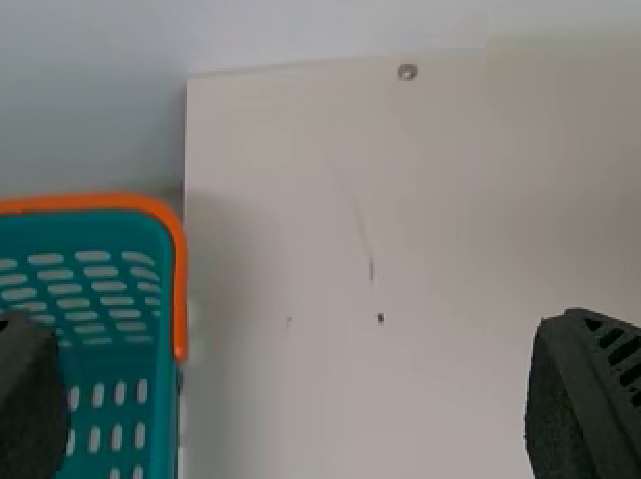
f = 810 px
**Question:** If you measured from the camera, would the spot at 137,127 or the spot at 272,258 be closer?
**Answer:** the spot at 272,258

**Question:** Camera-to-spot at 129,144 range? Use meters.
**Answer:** 0.696 m

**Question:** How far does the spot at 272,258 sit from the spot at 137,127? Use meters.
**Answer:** 0.208 m

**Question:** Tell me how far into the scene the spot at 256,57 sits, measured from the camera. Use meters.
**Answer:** 0.621 m

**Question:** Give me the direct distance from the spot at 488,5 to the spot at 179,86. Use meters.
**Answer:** 0.244 m

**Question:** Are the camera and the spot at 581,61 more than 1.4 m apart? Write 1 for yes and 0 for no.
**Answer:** 0

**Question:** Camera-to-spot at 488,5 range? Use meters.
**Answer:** 0.591 m

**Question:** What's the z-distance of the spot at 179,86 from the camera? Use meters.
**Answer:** 0.641 m

